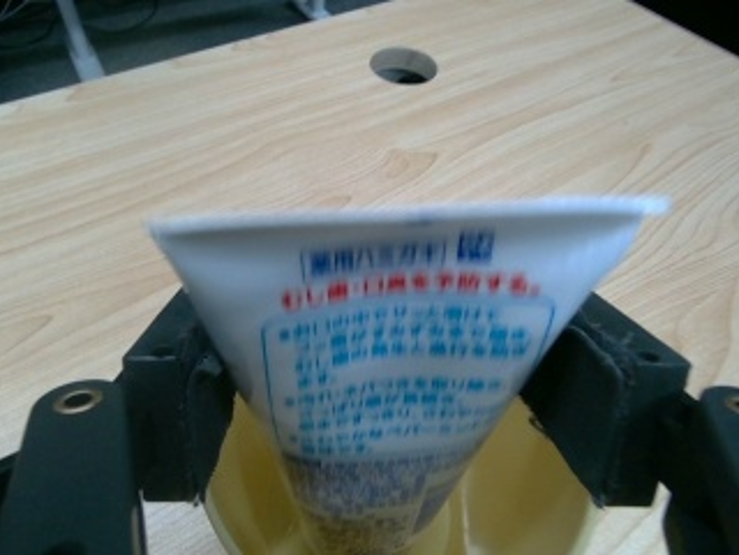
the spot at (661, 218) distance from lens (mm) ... 302
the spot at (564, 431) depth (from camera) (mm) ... 86
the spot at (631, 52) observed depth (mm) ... 415
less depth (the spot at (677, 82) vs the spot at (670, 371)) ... spot at (670, 371)
